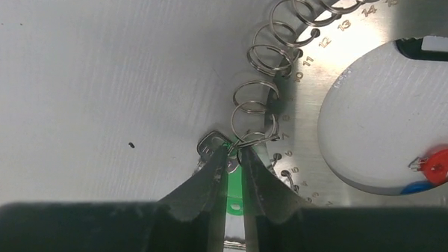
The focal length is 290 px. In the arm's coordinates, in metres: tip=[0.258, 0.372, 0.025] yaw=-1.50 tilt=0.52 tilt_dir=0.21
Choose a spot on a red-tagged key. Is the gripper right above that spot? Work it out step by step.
Red-tagged key: at (434, 167)
Spot straight below the gripper: (235, 145)
Offset right in the image: about 0.107 m
Offset up in the image: about -0.012 m
Image right, in the arm's axes = (cos(yaw), sin(yaw)) = (cos(-1.50), sin(-1.50)) = (0.071, -0.997)
Image up, in the arm's axes = (-sin(yaw), cos(yaw)) = (0.997, 0.071)
Move = offset right * image right + offset up * image up = 0.107 * (0.071, -0.997) + (-0.012) * (0.997, 0.071) = (-0.004, -0.108) m
New position = tip + move = (0.258, 0.372) + (-0.004, -0.108) = (0.254, 0.264) m
Distance to move = sqrt((-0.004)^2 + (-0.108)^2) = 0.108 m
Lined up (within 0.02 m)? 0.108 >= 0.02, so no
